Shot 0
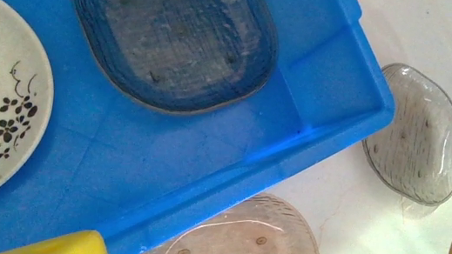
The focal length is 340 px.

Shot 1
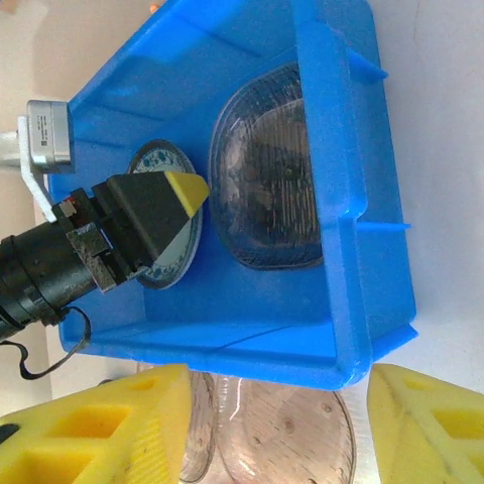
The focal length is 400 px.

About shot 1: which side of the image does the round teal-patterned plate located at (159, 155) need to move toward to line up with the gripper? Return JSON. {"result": "right"}
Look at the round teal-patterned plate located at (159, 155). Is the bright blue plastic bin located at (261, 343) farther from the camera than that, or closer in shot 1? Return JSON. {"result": "closer"}
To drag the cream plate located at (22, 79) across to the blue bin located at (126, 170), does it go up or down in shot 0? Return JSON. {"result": "down"}
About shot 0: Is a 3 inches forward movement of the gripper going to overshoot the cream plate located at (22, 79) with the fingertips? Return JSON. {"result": false}
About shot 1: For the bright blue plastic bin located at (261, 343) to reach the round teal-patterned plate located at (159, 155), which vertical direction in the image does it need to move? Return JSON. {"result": "up"}
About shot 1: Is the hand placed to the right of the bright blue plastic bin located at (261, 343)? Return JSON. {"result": true}
